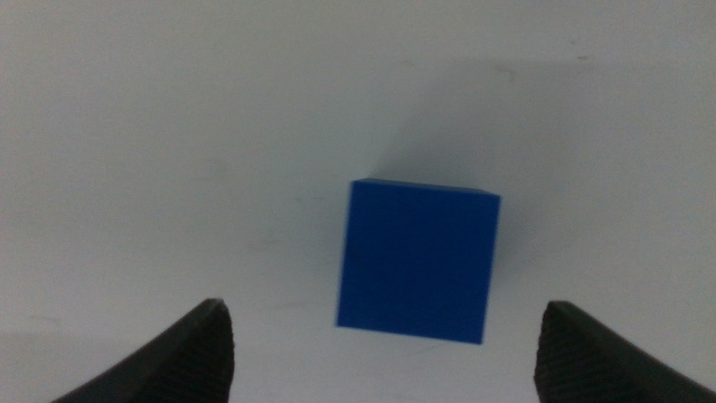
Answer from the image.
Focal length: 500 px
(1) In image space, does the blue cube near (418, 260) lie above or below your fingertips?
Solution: above
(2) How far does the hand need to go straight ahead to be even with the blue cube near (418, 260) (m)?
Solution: 0.044
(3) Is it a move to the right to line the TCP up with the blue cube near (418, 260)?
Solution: yep
